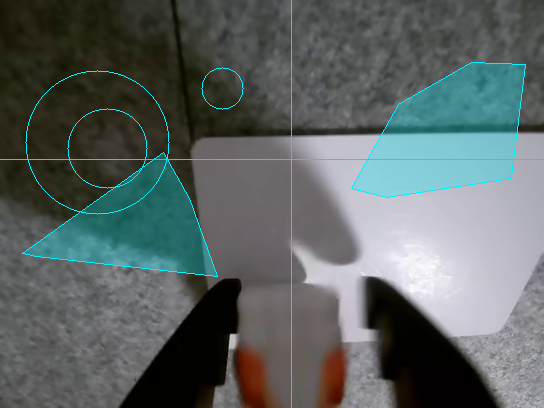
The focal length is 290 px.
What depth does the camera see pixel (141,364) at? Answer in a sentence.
Pixel (141,364) lies at roughly 181 mm from the camera.
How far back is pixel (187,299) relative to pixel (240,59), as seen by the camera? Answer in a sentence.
Relative to the camera, pixel (187,299) is deeper than pixel (240,59) by 50 mm.
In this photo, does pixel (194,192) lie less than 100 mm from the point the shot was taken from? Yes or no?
no
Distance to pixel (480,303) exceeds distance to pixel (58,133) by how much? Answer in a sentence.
Along the optical axis, pixel (480,303) is offset behind pixel (58,133) by 46 mm.
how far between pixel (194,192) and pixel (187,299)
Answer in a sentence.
The Euclidean distance from pixel (194,192) to pixel (187,299) measures 63 mm.
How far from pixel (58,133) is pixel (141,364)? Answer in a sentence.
Pixel (141,364) and pixel (58,133) are 140 mm apart.
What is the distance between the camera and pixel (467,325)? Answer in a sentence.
Looking through the camera, pixel (467,325) is about 172 mm away.
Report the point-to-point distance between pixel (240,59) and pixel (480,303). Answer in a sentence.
The real-world distance between pixel (240,59) and pixel (480,303) is approximately 176 mm.
